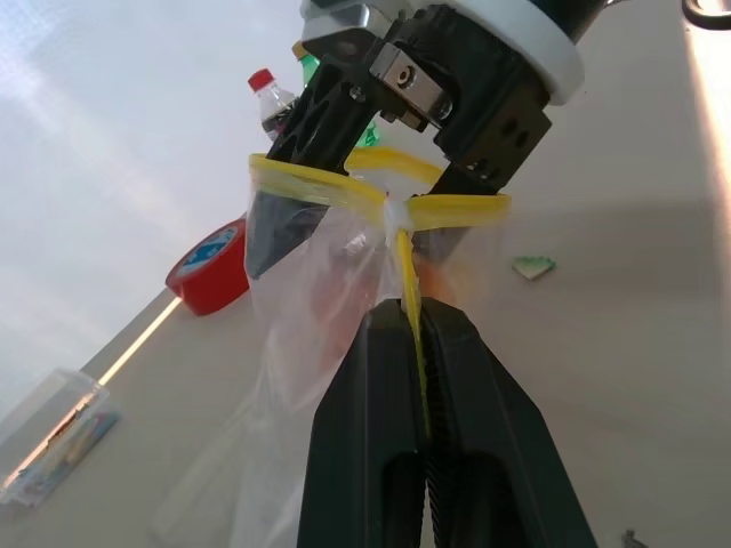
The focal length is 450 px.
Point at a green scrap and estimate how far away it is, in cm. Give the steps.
Position in the image: (533, 266)
Endpoints: (512, 267), (551, 269)
Size in the image = √((551 - 512)² + (269 - 267)²) = 39 px
True size ≈ 2.2 cm
Depth = focal length × true size / size in the image = 450 × 2.2 / 39 = 25.4 cm
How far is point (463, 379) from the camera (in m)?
0.067
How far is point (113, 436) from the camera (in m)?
0.386
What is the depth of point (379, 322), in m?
0.080
